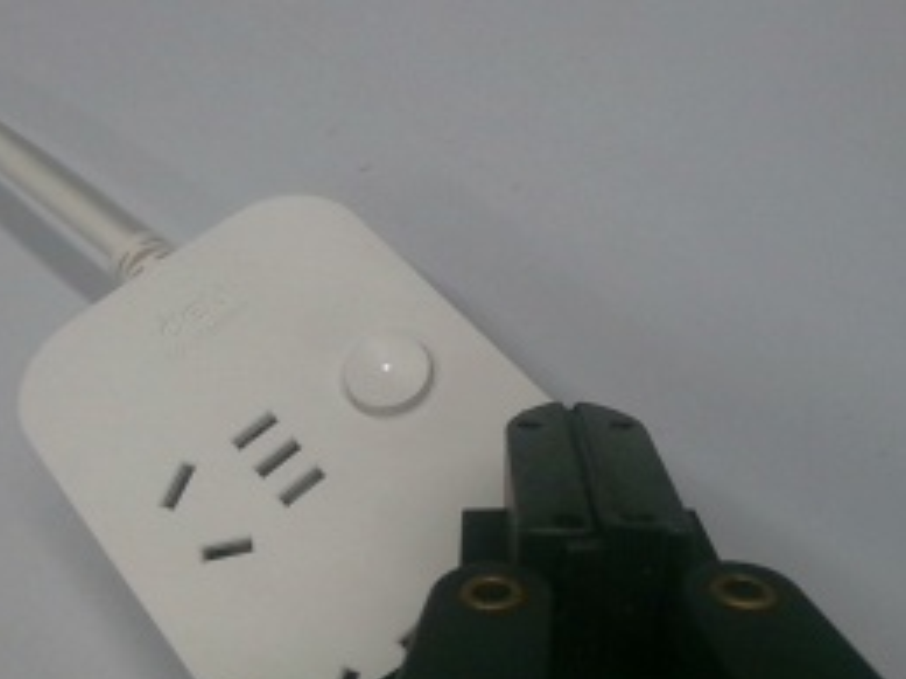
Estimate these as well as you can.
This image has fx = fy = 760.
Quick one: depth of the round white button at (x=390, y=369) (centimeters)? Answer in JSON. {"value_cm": 12.4}
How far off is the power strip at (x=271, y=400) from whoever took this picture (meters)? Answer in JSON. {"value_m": 0.123}
